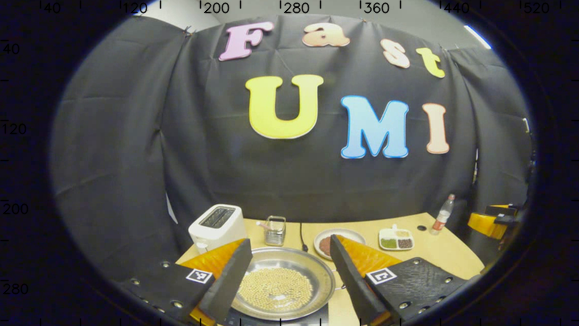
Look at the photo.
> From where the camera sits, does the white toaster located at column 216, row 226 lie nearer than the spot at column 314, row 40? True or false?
true
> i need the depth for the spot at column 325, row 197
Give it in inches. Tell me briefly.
Somewhere near 31.4 inches.
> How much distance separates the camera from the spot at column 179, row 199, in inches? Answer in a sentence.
The depth is 32.6 inches.
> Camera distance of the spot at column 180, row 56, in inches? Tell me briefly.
Approximately 26.2 inches.
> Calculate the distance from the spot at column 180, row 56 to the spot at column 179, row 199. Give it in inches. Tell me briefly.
Estimated: 42.1 inches.
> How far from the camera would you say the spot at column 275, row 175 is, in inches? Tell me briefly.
Estimated at 30.9 inches.
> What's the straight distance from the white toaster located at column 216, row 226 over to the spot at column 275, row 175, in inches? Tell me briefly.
About 15.6 inches apart.
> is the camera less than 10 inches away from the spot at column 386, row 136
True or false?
false
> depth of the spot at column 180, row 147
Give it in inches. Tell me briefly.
About 30.3 inches.
